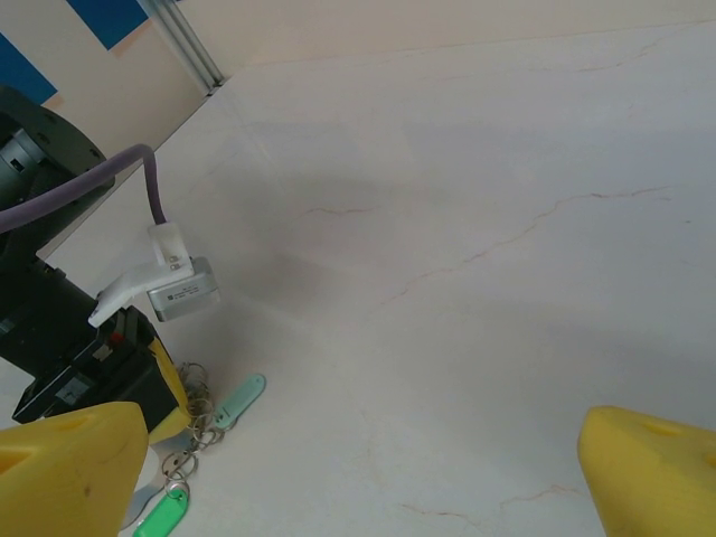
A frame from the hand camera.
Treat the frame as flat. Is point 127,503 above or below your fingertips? below
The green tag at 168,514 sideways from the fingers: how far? left by 13.0 cm
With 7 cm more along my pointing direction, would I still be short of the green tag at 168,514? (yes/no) yes
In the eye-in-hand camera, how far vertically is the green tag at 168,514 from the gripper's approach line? down by 21.0 cm
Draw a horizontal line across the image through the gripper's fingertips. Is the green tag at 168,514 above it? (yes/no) no
